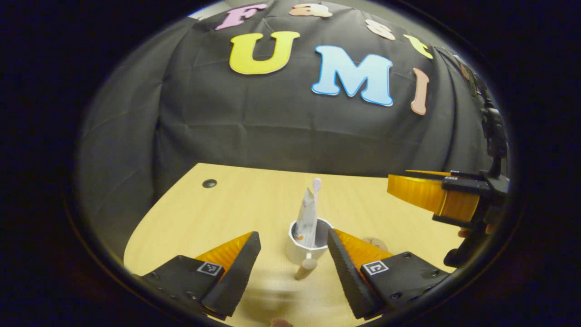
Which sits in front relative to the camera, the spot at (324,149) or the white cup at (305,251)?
white cup at (305,251)
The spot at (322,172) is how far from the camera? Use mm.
738
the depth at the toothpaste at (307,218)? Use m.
0.232
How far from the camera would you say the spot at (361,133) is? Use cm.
63.5
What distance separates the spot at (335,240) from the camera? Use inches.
4.4
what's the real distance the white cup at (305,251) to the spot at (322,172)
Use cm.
56.5
